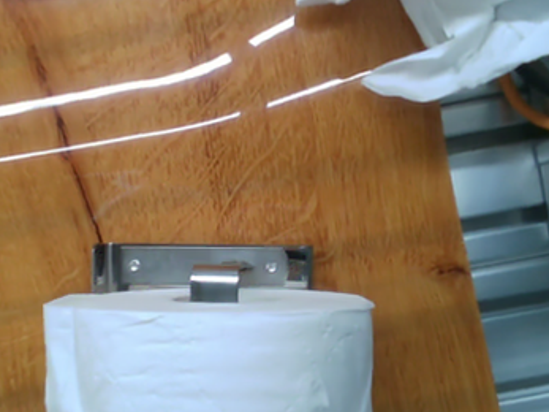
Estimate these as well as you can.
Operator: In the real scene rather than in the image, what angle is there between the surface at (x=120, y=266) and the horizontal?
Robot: 3°.
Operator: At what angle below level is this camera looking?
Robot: 85°.
